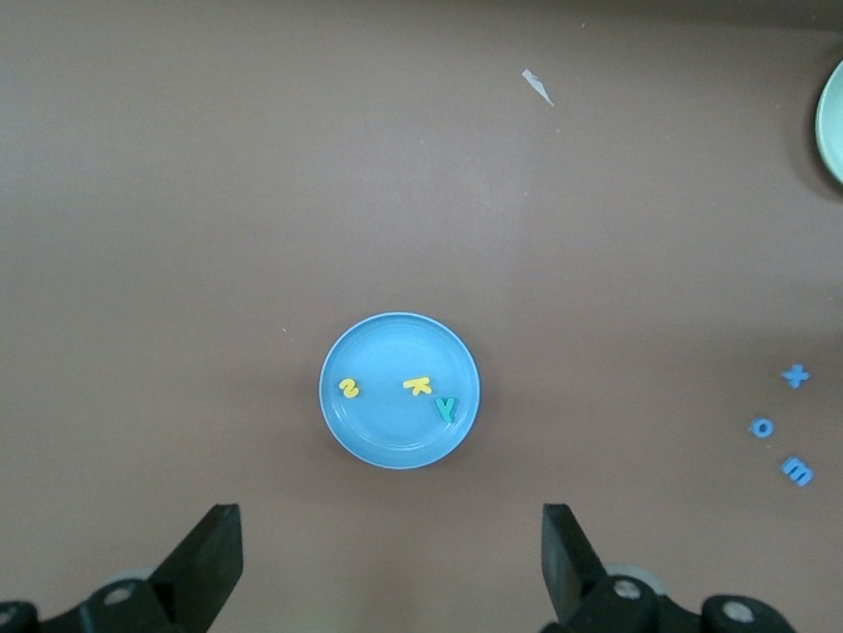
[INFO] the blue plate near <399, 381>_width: 197 millimetres.
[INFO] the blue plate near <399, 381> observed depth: 652 millimetres.
